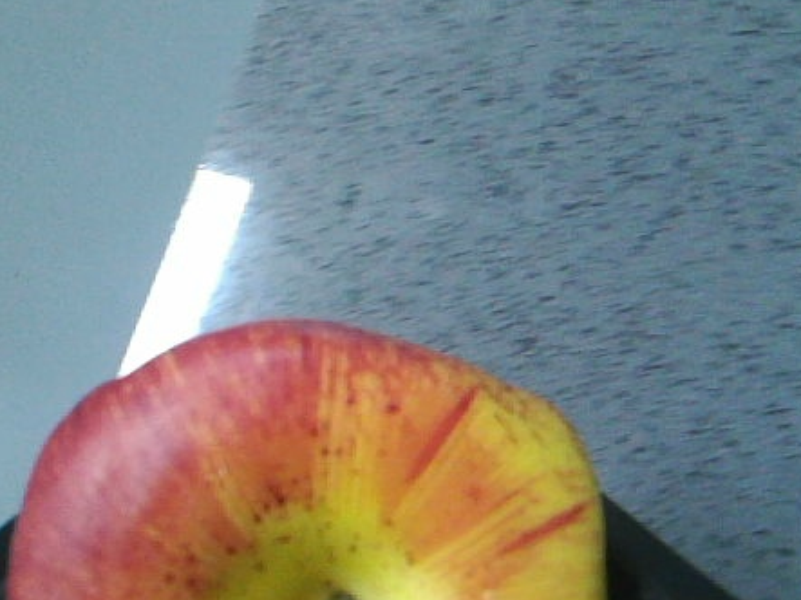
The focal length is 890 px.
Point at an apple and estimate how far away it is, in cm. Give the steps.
Pixel: (310, 561)
Edges: (11, 555), (603, 555)
Apparent size = 603 - 11 = 592 px
Physical size: about 5.5 cm
Distance from the camera = focal length * physical size / apparent size = 890 * 5.5 / 592 = 8.3 cm
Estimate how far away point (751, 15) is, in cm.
27.8
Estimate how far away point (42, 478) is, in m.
0.087
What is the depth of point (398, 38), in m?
0.297
